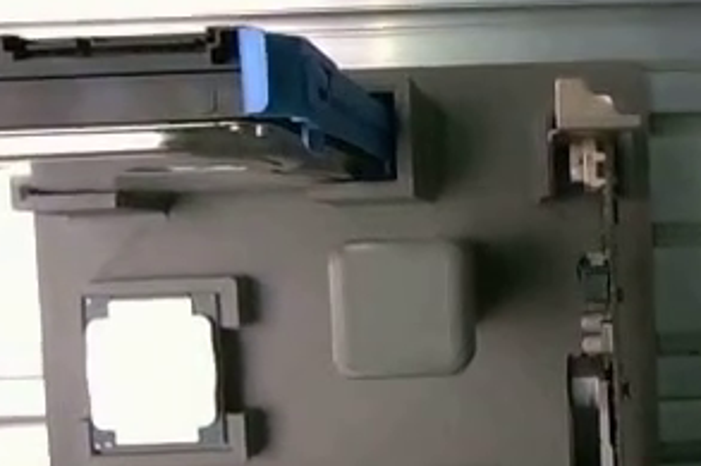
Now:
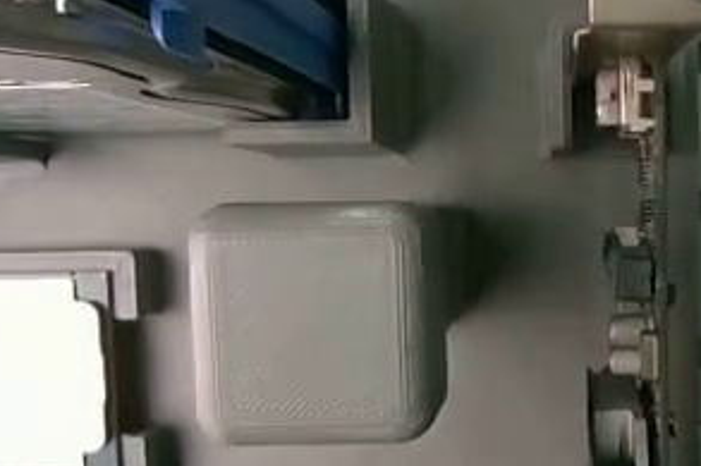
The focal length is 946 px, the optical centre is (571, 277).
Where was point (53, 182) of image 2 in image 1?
[174, 228]
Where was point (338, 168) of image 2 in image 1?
[383, 213]
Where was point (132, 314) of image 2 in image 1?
[235, 324]
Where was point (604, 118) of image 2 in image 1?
[575, 176]
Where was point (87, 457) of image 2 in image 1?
[201, 430]
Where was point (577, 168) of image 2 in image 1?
[559, 209]
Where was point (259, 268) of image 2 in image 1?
[371, 276]
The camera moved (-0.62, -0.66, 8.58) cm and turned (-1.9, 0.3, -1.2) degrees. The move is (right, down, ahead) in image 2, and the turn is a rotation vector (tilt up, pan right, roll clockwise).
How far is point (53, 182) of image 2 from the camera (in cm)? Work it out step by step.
In image 1: (174, 228)
Lens distortion: small
With the camera's turn undone = (174, 228) rotated by (1.9, -0.3, 1.2) degrees = (169, 188)
Parallax in x = 169 − 53 = 116 px
Pixels from centre = 169 − 571 = -402 px
Depth = (focal length × move right − pixels from centre × move ahead) / parallax = (946 × (-0.62) − (-402) × 8.58) / 116 = (-586.52 − (-3449.16)) / 116 = 2862.64 / 116 = 24.7 cm
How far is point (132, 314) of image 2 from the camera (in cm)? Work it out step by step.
In image 1: (235, 324)
Lens distortion: small
With the camera's turn undone = (235, 324) rotated by (1.9, -0.3, 1.2) degrees = (229, 286)
Parallax in x = 229 − 132 = 97 px
Pixels from centre = 229 − 571 = -342 px
Depth = (focal length × move right − pixels from centre × move ahead) / parallax = (946 × (-0.62) − (-342) × 8.58) / 97 = (-586.52 − (-2934.36)) / 97 = 2347.84 / 97 = 24.2 cm
